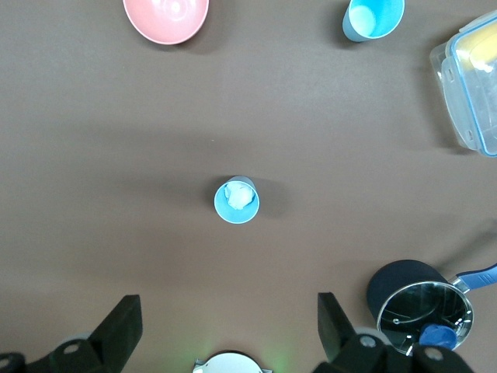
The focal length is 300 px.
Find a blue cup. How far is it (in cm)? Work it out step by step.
Location: (235, 217)
Opposite edges: (229, 179), (243, 222)
Span in the image = sqrt((243 - 229)**2 + (222 - 179)**2) = 45 px
Actual span ~ 8.1 cm
Distance = focal length * actual span / span in the image = 300 * 8.1 / 45 = 54.0 cm
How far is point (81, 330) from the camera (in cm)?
71.4
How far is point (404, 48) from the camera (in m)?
0.501
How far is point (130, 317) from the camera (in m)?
0.136
